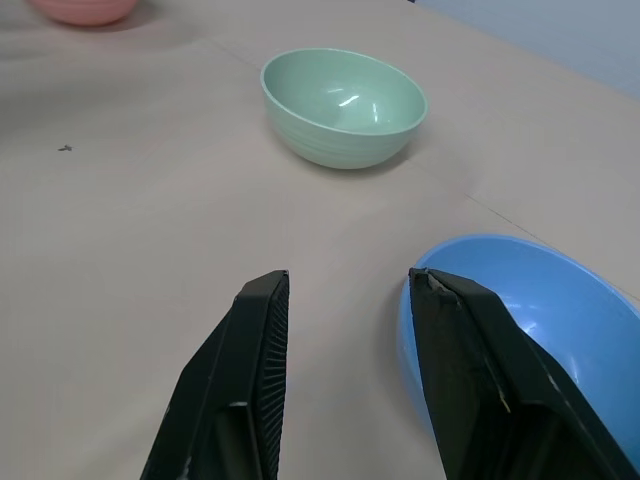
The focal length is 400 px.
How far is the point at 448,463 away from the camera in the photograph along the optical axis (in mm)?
72

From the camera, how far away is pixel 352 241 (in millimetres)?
265

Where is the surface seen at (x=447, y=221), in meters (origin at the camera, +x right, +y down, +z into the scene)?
(0.099, -0.014, 0.295)

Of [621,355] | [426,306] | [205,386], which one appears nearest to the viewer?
[205,386]

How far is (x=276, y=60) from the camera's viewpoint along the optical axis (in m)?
0.305

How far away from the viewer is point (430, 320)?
83 millimetres

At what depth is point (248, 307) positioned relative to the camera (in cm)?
7.5

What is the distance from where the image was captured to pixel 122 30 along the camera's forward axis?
401mm

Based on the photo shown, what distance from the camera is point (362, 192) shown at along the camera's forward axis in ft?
0.978

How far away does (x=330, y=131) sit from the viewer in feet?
0.861

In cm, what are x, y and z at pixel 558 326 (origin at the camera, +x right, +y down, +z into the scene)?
(13.9, 4.9, 22.3)

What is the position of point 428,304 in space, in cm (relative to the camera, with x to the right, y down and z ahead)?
(2.5, 1.4, 8.5)

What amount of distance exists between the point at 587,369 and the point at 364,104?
257 mm

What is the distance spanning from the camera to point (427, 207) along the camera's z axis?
0.301 meters

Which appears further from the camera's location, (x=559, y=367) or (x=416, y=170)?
(x=416, y=170)

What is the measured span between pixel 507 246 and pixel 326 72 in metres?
0.216

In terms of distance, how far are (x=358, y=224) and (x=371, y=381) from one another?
11.5cm

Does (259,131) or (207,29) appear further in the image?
(207,29)

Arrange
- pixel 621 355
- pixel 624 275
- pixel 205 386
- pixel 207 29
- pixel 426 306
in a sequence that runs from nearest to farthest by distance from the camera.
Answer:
1. pixel 205 386
2. pixel 426 306
3. pixel 621 355
4. pixel 624 275
5. pixel 207 29

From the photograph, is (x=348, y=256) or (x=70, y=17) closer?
(x=348, y=256)

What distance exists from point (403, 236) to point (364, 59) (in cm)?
17.1

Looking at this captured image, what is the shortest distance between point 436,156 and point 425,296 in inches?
11.12

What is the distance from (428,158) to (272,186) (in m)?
0.143
